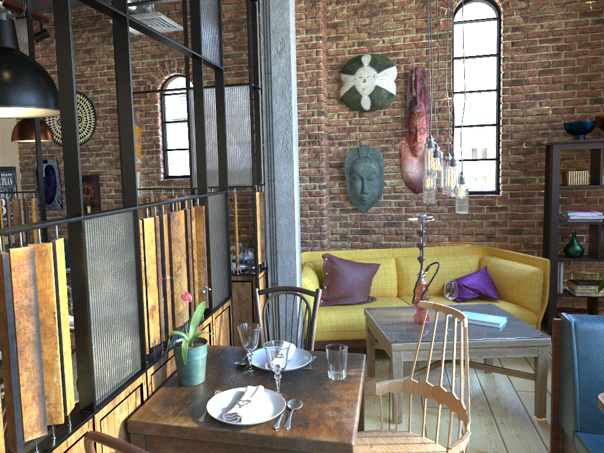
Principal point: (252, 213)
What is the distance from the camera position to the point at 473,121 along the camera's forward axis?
15.7 feet

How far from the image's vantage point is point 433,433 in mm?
2968

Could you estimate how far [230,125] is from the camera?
135 inches

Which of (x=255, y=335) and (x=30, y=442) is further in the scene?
(x=30, y=442)

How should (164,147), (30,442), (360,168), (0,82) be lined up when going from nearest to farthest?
(0,82)
(30,442)
(360,168)
(164,147)

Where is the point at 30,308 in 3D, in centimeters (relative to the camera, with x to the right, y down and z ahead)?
(-56, 24, 133)

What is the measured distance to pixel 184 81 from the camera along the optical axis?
5.45 m

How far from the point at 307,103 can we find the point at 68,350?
362 centimetres

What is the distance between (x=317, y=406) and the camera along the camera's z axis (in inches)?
70.3

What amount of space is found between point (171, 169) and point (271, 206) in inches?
86.9

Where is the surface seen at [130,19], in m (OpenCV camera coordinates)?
(-0.43, -0.68, 1.82)

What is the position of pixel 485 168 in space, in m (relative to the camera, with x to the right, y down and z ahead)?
(2.15, -0.41, 4.79)

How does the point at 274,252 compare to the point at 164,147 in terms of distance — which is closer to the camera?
the point at 274,252

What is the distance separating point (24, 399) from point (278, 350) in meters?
0.83

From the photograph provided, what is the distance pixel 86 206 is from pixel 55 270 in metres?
4.40

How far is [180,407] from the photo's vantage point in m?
1.81

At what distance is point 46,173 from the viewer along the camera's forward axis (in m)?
5.72

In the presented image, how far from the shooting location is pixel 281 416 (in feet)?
5.62

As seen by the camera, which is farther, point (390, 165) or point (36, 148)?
point (390, 165)

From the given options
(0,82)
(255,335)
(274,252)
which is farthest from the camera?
(274,252)

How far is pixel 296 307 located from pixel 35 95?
2199 mm

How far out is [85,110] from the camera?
5599 mm

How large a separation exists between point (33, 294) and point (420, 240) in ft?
8.40
